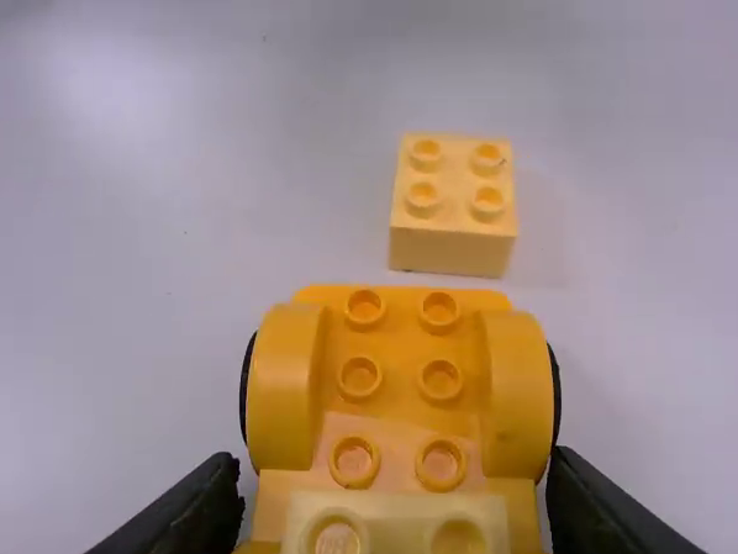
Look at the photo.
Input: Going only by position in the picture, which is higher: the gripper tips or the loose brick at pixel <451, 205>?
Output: In the picture, the loose brick at pixel <451, 205> appears higher than the gripper tips.
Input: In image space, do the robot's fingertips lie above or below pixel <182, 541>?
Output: In the picture, the robot's fingertips are above pixel <182, 541>.
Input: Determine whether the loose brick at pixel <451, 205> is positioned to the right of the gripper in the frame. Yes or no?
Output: Yes.
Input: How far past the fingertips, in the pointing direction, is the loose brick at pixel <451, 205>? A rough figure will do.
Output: About 0.05 meters along the axis.
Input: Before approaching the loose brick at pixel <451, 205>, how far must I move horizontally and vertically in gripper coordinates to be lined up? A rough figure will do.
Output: It's 0.01 meters right and 0.04 meters up.
